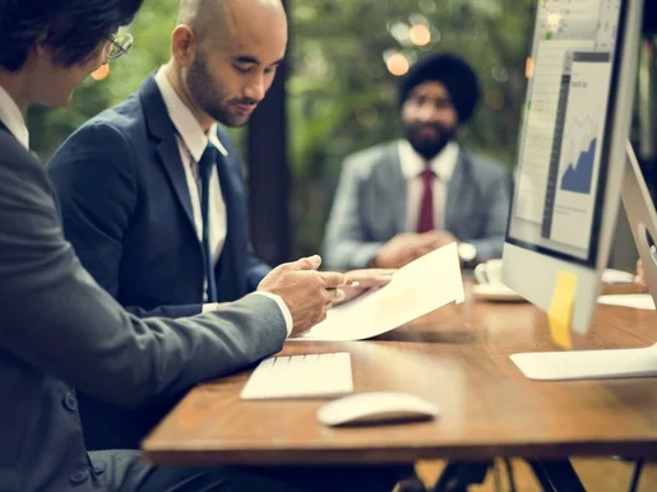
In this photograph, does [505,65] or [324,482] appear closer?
[324,482]

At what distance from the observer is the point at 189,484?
1.31 meters

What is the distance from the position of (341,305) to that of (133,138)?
0.54m

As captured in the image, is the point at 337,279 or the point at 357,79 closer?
the point at 337,279

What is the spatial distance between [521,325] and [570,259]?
451 millimetres

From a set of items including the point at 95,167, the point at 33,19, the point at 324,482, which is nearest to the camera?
the point at 33,19

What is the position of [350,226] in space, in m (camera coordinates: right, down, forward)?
(0.09, -0.08, 3.46)

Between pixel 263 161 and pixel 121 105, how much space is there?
1.77m

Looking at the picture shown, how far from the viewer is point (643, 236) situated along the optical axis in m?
1.29

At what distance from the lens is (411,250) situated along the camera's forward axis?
93.2 inches

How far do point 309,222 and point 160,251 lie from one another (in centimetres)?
203

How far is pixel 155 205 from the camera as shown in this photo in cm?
175

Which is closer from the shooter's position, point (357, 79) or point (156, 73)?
point (156, 73)

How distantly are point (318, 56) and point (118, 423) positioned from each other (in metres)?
2.26

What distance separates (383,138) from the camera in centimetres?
375

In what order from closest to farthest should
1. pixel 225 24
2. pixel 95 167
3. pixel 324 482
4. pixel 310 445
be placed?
pixel 310 445
pixel 324 482
pixel 95 167
pixel 225 24

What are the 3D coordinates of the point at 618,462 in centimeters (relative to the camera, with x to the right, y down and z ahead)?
(106, 79, 319)

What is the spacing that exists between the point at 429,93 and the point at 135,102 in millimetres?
1938

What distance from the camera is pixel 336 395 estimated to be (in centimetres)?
114

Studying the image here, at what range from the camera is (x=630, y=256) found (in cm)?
292

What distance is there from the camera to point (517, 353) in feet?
4.54

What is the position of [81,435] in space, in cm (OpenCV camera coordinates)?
(-34, 26, 120)

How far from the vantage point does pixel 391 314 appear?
61.8 inches
